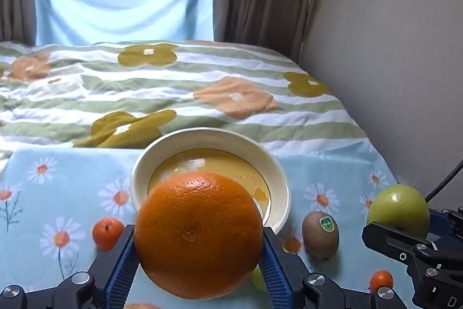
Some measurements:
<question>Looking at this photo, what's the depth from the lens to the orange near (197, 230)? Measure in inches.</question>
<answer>About 3.5 inches.</answer>
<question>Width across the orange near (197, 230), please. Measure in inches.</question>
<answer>About 2.1 inches.</answer>
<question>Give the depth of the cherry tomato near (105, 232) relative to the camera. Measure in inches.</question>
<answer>About 9.8 inches.</answer>
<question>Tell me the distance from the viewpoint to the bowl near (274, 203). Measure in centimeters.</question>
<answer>About 31.4 centimeters.</answer>
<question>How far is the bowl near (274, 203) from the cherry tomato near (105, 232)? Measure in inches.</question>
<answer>About 8.3 inches.</answer>
